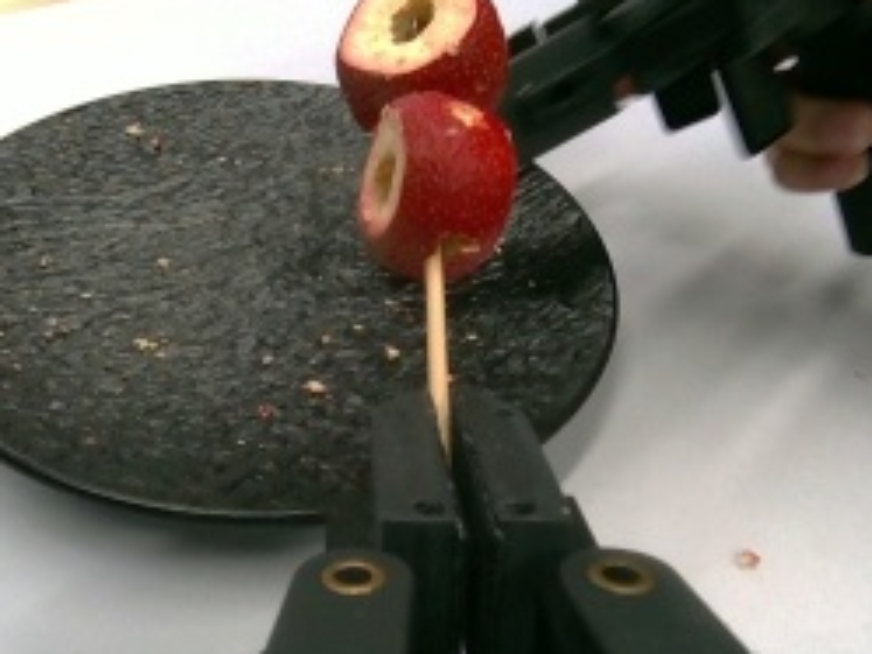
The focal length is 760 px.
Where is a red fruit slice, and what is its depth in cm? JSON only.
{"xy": [421, 43], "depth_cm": 13.1}
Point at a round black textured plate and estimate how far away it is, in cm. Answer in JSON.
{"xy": [159, 333], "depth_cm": 21.5}
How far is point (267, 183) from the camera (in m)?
0.273
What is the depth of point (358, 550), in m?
0.076
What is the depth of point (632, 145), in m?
0.341
